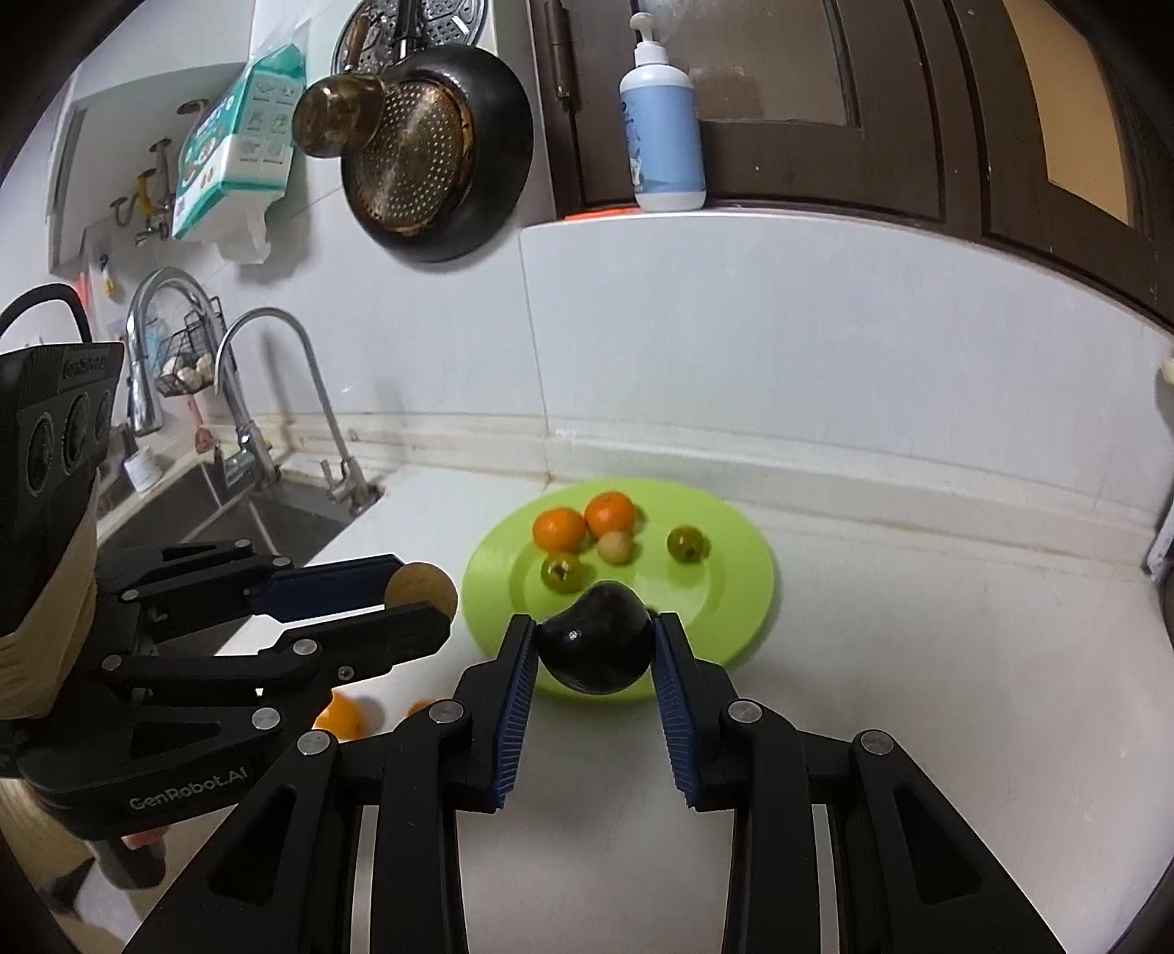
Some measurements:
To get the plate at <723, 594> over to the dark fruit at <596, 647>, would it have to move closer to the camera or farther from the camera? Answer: closer
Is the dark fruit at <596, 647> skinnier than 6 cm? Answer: yes
